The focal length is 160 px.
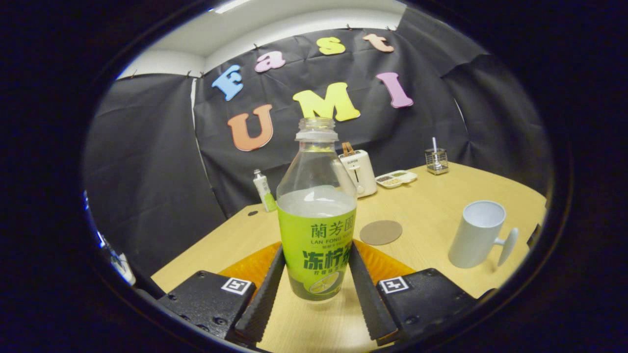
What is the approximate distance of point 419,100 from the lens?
2.266ft

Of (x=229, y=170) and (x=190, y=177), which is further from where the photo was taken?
(x=229, y=170)

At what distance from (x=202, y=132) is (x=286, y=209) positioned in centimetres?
101.3

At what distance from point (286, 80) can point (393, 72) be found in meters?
0.675

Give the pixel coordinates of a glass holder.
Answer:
(436, 161)

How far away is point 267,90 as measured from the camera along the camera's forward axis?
0.781 meters

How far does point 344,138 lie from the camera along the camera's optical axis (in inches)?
31.40

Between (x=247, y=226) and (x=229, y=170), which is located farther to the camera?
(x=229, y=170)

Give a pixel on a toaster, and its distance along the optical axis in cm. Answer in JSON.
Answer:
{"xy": [358, 171], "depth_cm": 49.2}

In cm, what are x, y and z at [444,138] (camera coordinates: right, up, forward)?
(78.4, 29.0, 70.9)

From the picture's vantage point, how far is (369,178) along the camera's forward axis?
0.495 m

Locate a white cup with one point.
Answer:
[478, 234]

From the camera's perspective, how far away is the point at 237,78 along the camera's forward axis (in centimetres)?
74.5

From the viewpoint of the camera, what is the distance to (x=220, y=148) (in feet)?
2.568

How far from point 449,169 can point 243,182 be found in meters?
1.072

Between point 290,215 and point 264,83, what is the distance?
1.039 metres

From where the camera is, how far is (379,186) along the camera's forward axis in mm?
598

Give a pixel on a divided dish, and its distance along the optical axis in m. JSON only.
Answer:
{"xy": [397, 178], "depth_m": 0.582}

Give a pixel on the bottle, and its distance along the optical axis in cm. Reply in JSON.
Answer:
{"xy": [316, 215], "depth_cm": 9.1}

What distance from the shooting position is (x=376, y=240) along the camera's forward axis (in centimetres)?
27.4

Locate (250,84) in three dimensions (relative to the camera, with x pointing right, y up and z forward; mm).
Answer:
(-441, 709, 769)

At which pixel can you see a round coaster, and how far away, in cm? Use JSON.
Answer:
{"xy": [380, 232], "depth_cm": 30.0}

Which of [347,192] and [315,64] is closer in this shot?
[347,192]
